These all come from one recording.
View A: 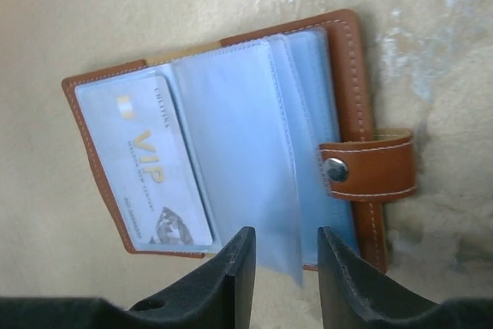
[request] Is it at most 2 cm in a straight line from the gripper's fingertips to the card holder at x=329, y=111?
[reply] No.
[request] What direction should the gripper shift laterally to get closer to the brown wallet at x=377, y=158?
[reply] right
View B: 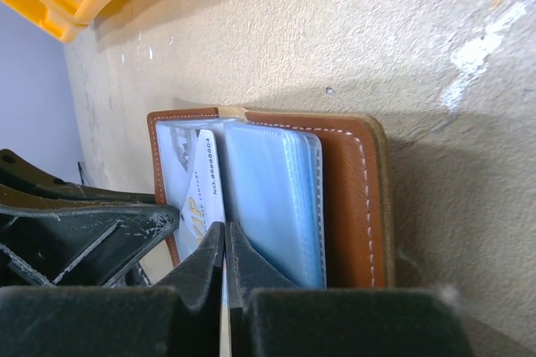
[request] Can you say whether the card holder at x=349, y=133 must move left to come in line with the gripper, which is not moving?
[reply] Yes.
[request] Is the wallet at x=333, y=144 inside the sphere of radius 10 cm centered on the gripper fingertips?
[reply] Yes.
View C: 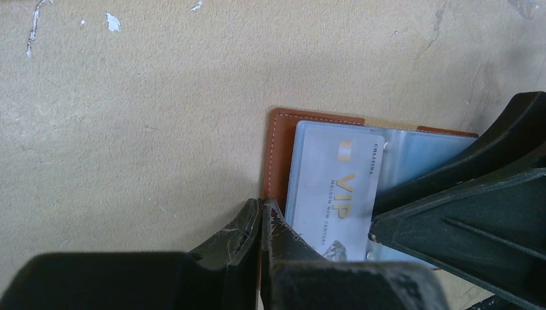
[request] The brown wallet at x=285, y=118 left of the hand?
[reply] No.
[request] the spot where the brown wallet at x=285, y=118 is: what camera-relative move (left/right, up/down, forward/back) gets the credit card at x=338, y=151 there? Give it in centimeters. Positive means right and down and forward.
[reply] -2.9, -1.8, -0.3
